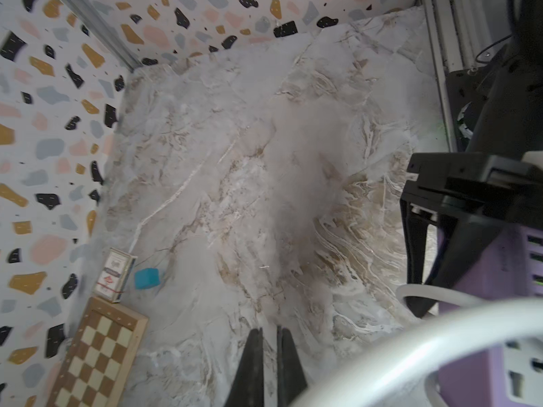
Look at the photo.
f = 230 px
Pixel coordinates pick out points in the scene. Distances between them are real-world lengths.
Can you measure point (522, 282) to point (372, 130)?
35.5 cm
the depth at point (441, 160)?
13.7 cm
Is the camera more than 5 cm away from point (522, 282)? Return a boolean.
true
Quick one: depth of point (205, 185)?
47.5 cm
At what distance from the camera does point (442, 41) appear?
44.6 cm
